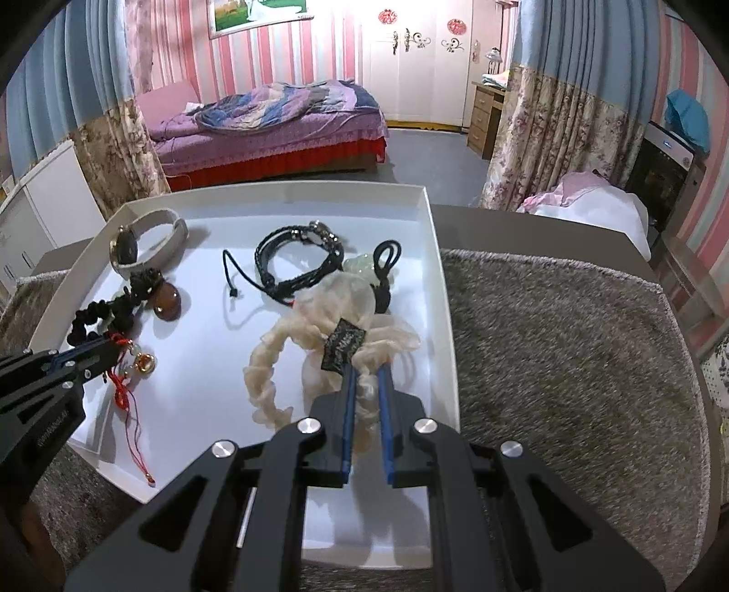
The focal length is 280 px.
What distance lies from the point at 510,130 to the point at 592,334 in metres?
1.326

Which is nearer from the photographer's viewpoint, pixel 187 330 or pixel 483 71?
pixel 187 330

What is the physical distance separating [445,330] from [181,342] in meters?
0.163

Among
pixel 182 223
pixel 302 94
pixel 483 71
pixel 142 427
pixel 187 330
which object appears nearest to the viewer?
pixel 142 427

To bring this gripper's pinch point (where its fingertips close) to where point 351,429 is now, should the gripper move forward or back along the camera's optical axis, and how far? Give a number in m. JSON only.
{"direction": "back", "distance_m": 0.051}

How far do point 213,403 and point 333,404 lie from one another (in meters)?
0.088

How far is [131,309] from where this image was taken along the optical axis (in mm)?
159

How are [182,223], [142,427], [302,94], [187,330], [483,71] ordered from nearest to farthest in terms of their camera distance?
[142,427] < [187,330] < [182,223] < [302,94] < [483,71]

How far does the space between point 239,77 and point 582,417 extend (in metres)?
4.179

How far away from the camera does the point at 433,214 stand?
0.255 m

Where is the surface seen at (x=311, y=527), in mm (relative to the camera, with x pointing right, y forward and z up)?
(-25, 96, -105)

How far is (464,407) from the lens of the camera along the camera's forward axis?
0.446 ft

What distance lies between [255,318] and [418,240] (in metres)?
0.135

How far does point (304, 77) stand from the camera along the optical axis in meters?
2.654

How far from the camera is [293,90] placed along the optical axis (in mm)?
2082

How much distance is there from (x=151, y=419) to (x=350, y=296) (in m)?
0.142

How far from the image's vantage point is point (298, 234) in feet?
0.677

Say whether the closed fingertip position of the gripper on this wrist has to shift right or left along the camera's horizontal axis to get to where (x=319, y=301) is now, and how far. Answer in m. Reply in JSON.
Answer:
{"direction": "left", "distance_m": 0.023}

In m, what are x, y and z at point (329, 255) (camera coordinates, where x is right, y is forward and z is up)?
(-0.024, 0.183, 0.029)

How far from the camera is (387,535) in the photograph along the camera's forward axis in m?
0.094

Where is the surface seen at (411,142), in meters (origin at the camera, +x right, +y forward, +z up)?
(0.455, 2.490, 1.586)

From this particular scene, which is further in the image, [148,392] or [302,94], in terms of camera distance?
[302,94]

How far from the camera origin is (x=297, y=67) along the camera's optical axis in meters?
2.534

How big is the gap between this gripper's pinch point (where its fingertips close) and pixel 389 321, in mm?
28

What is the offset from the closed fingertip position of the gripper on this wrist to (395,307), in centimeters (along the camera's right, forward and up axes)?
(1.8, 4.7, 3.1)

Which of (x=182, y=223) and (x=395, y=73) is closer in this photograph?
(x=182, y=223)

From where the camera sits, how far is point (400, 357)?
0.153 meters
